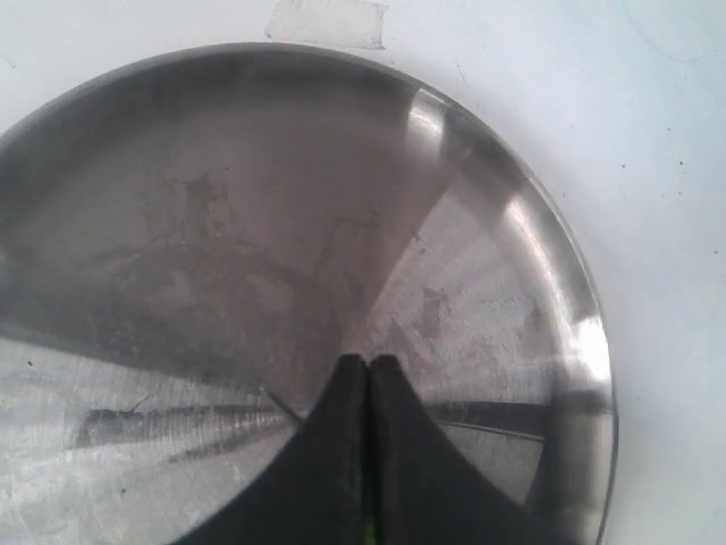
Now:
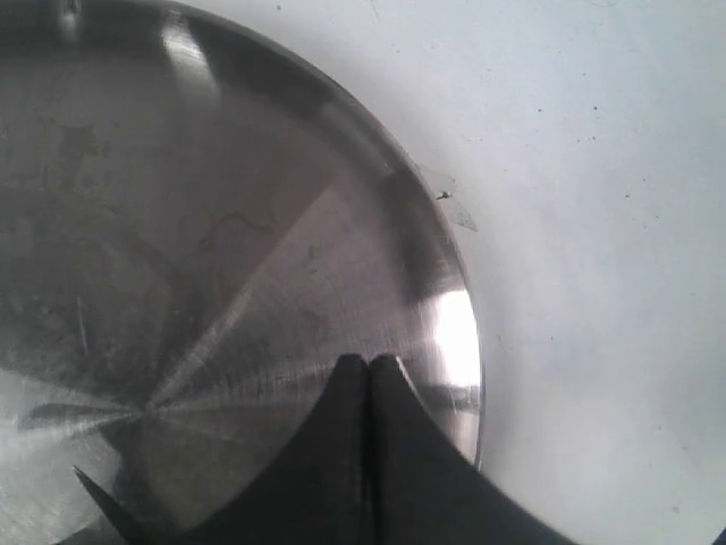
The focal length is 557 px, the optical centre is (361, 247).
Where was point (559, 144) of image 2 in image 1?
[644, 199]
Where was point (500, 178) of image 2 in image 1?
[584, 233]
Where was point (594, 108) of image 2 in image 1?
[680, 163]
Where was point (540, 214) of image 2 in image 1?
[625, 268]
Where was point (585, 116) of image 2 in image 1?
[670, 171]
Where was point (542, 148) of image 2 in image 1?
[626, 202]
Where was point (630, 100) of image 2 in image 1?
[716, 155]
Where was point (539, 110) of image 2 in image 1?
[623, 165]
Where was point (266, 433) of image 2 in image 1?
hidden
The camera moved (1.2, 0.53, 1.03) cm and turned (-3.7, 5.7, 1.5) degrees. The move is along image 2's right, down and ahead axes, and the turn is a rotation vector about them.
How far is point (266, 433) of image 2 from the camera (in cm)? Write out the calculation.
Same point in image 1: hidden, so can't triangulate
Estimated depth ≈ 18.6 cm
